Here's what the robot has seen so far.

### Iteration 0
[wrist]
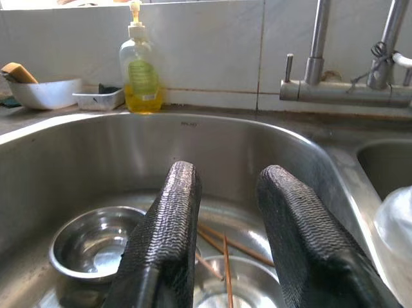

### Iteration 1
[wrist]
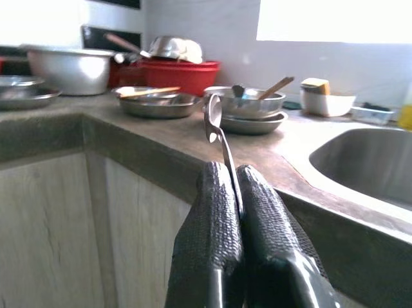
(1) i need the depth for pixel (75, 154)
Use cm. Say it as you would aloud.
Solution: fifty-six centimetres
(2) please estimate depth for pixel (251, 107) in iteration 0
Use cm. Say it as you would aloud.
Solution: forty-nine centimetres
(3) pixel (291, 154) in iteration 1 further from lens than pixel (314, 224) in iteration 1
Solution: yes
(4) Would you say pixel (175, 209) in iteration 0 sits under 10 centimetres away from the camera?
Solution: yes
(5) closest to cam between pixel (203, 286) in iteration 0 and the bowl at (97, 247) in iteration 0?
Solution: pixel (203, 286) in iteration 0
